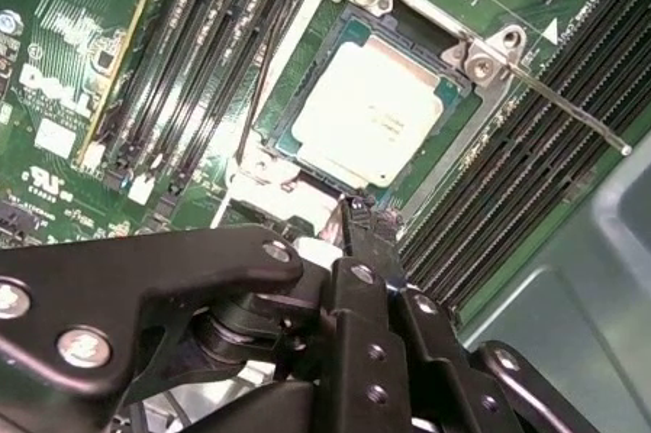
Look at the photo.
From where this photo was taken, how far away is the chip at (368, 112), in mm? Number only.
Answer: 198
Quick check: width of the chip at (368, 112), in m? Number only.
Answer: 0.043
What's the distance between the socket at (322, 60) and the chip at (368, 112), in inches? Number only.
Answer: 0.9
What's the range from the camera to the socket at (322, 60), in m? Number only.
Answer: 0.193
